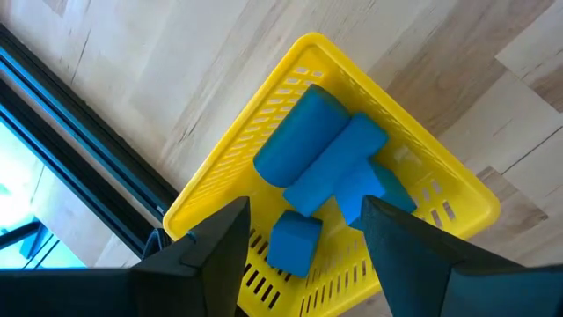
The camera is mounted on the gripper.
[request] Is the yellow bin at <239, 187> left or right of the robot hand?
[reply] left
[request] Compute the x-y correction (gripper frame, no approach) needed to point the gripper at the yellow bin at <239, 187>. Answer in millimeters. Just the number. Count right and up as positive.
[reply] (-45, -40)
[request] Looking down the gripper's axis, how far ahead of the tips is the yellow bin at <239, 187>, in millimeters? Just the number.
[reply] 107
